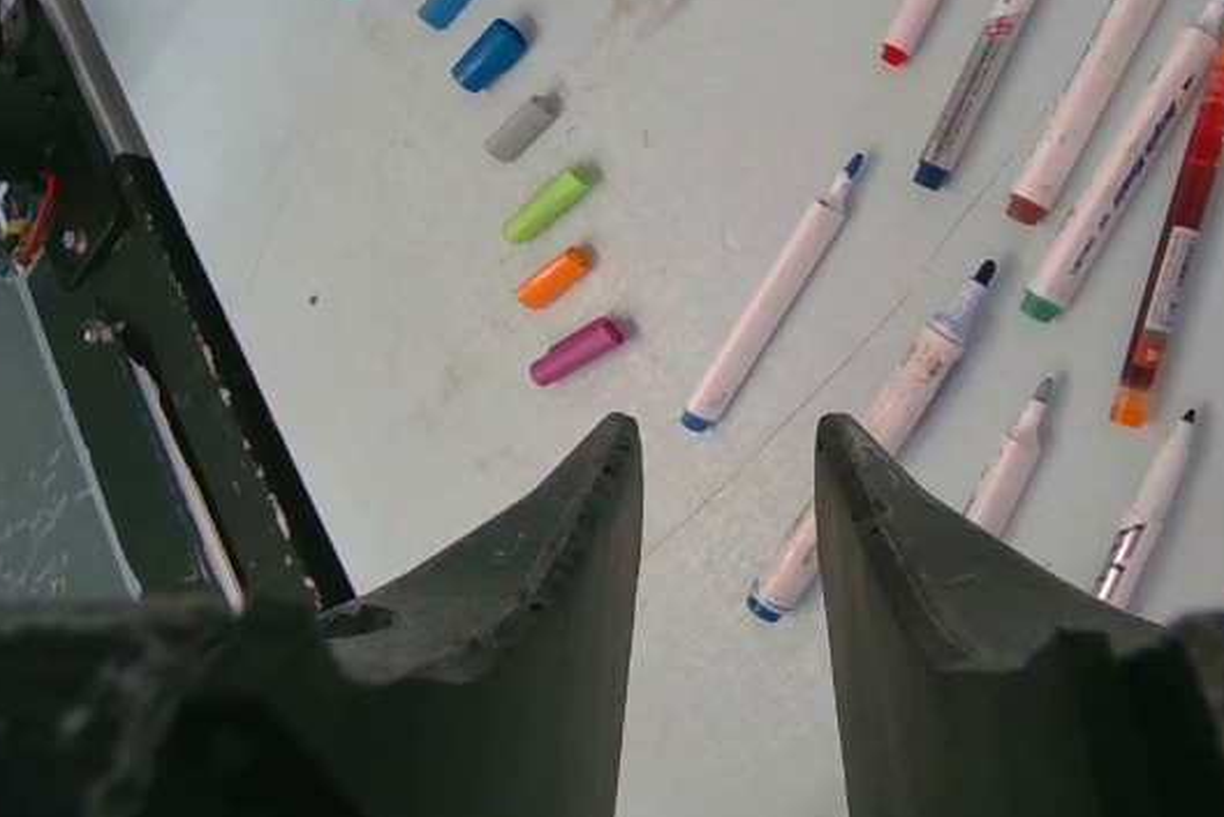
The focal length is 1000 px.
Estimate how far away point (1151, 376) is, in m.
0.281
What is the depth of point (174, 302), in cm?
53.1
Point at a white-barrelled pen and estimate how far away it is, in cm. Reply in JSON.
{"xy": [785, 278], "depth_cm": 33.9}
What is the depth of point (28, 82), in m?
0.590
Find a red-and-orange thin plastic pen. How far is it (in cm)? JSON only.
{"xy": [1167, 278], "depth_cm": 27.9}
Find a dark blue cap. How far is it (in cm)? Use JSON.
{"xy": [493, 54], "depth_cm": 41.1}
